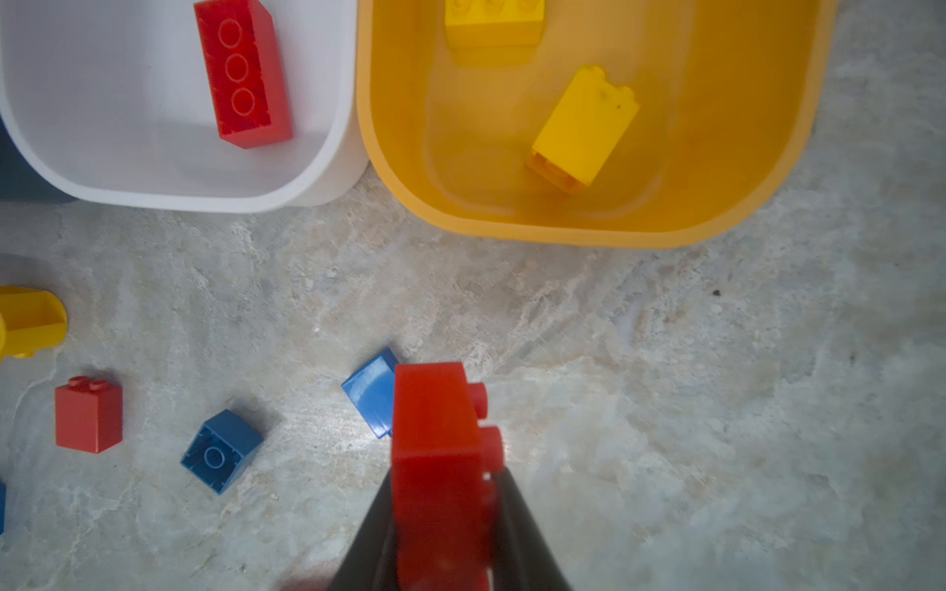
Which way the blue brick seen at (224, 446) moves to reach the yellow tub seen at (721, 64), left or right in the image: right.
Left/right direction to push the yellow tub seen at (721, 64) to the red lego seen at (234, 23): left.
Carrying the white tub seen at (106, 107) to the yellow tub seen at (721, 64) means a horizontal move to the right in the frame.
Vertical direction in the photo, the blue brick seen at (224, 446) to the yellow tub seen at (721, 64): up.
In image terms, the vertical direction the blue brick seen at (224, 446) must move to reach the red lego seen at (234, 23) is up.
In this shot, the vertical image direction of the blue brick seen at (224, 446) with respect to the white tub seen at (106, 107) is down.
